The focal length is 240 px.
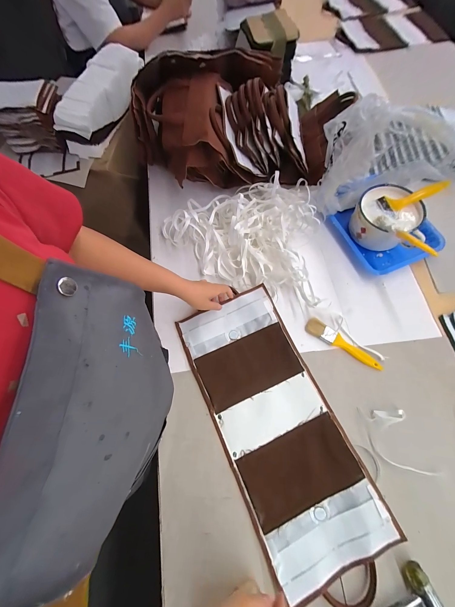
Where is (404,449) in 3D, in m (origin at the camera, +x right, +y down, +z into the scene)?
(0.348, 0.287, 0.464)

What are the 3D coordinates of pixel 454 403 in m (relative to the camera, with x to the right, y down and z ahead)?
(0.474, 0.209, 0.493)

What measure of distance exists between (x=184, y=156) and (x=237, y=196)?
0.545 ft

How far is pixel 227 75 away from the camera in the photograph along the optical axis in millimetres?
639

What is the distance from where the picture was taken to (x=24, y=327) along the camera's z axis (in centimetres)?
16.3

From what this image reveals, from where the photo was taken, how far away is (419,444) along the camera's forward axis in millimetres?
467

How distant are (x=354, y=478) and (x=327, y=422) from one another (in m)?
0.099

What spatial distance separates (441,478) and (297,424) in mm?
274

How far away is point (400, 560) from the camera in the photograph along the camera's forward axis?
0.403 meters

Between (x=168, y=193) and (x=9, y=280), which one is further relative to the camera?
(x=168, y=193)

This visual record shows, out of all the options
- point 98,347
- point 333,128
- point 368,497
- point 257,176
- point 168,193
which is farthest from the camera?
point 168,193

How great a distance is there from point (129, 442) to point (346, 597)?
48.9cm

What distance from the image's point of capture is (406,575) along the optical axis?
15.41 inches

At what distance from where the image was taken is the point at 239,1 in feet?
2.685

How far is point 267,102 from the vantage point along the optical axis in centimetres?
61.6

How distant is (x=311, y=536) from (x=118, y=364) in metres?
0.484

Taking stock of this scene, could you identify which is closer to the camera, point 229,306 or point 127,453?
point 127,453

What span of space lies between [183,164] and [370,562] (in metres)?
0.905

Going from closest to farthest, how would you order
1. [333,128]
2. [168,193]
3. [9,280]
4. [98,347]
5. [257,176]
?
[9,280] < [98,347] < [333,128] < [257,176] < [168,193]

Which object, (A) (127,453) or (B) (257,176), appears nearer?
(A) (127,453)

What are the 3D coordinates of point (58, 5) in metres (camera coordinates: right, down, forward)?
(-0.731, -1.287, 1.022)

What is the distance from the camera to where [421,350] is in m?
0.532

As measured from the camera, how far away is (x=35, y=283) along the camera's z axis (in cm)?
17.2
